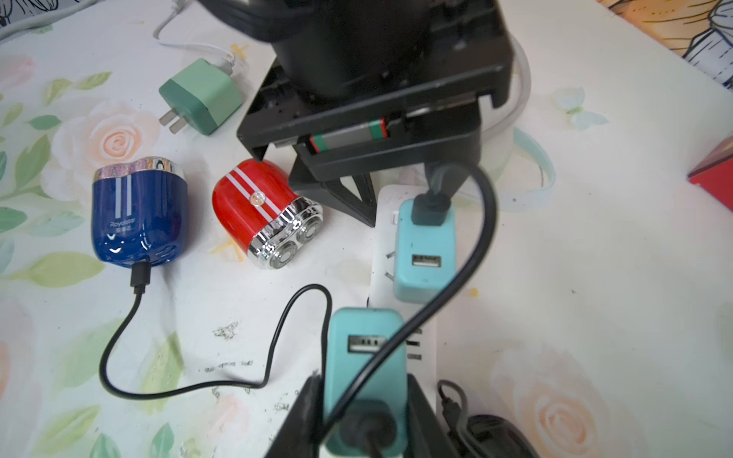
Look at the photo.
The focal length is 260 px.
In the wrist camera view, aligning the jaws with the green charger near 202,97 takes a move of 12.7 centimeters to the left and 9.1 centimeters up.
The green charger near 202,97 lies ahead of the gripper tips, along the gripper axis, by 16.5 centimeters.
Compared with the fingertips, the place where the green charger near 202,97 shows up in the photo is higher.
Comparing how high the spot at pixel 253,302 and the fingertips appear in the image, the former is higher.
